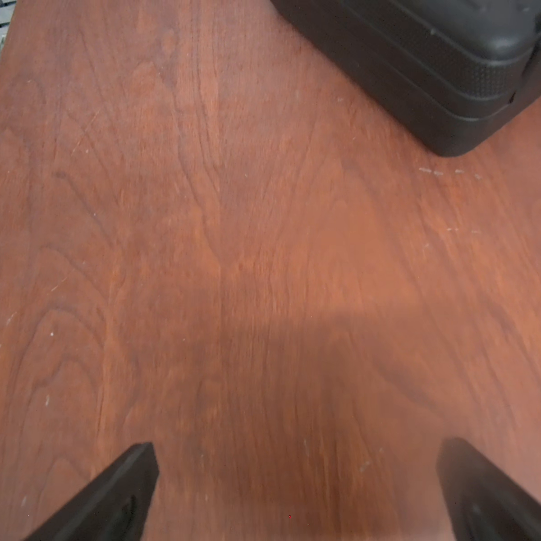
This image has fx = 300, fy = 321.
(1) Alignment to the black plastic case at (x=456, y=62), two components please: lateral and vertical.
[1] 6 cm right / 10 cm up
[2] 6 cm right / 10 cm down
[3] 6 cm left / 10 cm up
[4] 6 cm left / 10 cm down
Solution: 1
(2) How far must the end effector move forward until its tips are level with the black plastic case at (x=456, y=62)?
[1] 14 cm
[2] 3 cm
[3] 9 cm
[4] 5 cm
Solution: 3
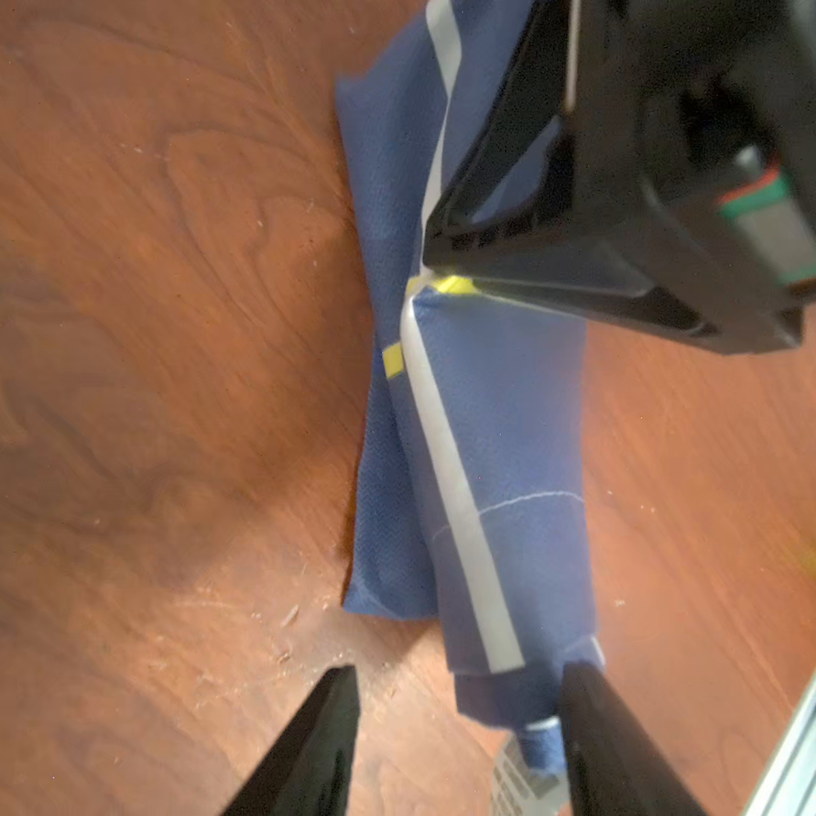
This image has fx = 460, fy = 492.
(3) How far must the end effector move forward until its tips are level with the cloth at (x=470, y=514)?
[1] 9 cm
[2] 3 cm
[3] 5 cm
[4] 14 cm
Solution: 2
